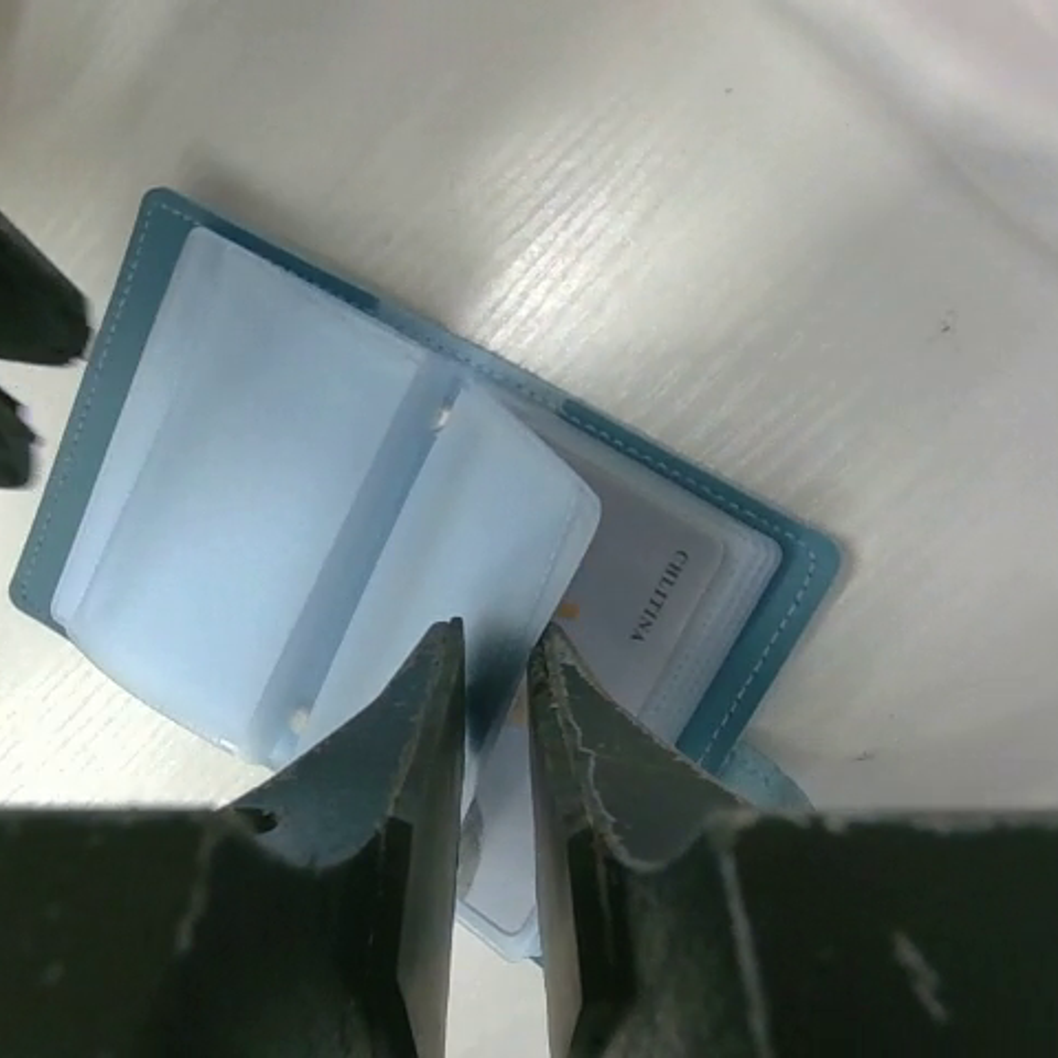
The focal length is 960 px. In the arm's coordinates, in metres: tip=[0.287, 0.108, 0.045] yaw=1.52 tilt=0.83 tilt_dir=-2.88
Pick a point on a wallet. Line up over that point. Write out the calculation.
Wallet: pixel (331, 483)
Going straight down, the gripper lands at: (507, 631)
Offset right in the image: about -0.044 m
Offset up in the image: about 0.023 m
Image right, in the arm's axes = (cos(yaw), sin(yaw)) = (cos(1.52), sin(1.52)) = (0.051, 0.999)
Image up, in the arm's axes = (-sin(yaw), cos(yaw)) = (-0.999, 0.051)
Move = offset right * image right + offset up * image up = -0.044 * (0.051, 0.999) + 0.023 * (-0.999, 0.051) = (-0.025, -0.043) m
New position = tip + move = (0.287, 0.108) + (-0.025, -0.043) = (0.262, 0.065) m
Length of the move = sqrt((-0.025)^2 + (-0.043)^2) = 0.050 m
Already lined up (within 0.02 m)? 0.050 >= 0.02, so no
